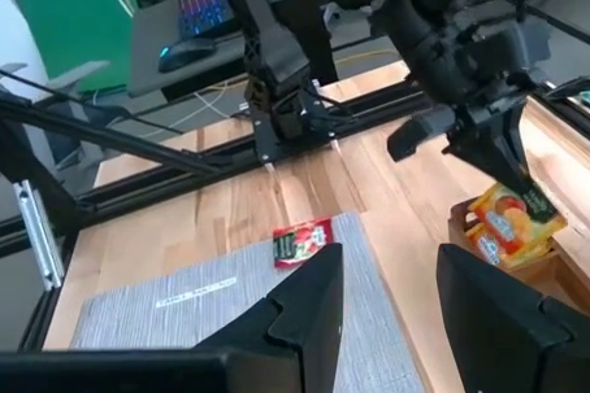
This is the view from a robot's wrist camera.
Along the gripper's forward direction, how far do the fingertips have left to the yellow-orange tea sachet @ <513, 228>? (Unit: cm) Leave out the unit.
25.5
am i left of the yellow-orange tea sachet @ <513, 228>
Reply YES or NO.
YES
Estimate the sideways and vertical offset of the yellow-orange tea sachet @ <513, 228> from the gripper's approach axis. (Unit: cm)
right: 13.6, then down: 11.6
